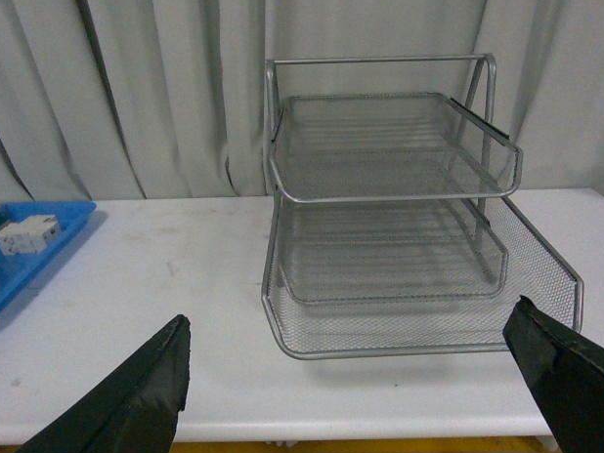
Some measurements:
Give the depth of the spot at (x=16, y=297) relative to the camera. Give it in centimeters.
51.6 cm
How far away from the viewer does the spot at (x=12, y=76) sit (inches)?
23.6 in
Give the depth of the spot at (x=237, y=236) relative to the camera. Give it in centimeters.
63.5 cm
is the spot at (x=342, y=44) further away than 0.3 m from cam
yes
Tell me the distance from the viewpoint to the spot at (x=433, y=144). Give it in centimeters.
65.5 cm
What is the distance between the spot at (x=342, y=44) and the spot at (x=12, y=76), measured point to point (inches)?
20.3 in
